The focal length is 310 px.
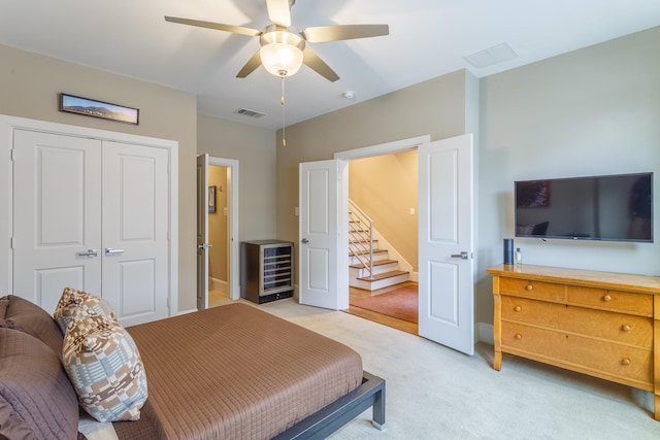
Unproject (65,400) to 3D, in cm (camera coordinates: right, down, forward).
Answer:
(-86, 58, 99)

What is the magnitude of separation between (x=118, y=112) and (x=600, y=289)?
4516mm

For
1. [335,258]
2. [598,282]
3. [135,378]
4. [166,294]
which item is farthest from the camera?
[335,258]

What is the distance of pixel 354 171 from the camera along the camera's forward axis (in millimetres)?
6855

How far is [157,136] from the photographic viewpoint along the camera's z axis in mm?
3453

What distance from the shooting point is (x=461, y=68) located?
119 inches

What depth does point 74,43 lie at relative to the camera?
8.61 feet

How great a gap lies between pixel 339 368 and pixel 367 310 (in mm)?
2631

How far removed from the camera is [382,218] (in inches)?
251

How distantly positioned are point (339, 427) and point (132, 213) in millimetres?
2992

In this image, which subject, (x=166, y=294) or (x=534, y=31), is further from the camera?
(x=166, y=294)

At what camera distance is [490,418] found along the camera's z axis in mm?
1983

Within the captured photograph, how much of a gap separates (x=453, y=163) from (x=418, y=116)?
756 millimetres

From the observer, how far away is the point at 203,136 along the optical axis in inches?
177

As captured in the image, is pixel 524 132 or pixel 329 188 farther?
pixel 329 188

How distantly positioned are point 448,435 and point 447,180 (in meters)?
2.13

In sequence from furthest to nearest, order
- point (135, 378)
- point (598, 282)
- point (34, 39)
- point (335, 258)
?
1. point (335, 258)
2. point (34, 39)
3. point (598, 282)
4. point (135, 378)

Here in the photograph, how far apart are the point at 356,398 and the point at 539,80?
3169 millimetres

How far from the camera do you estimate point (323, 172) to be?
14.1ft

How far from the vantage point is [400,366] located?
2670 mm

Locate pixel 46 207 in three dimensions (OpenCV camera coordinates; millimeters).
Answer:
(-2604, -114, 2826)

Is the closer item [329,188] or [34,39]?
[34,39]

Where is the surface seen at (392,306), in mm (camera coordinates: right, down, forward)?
(882, 1225, 4344)
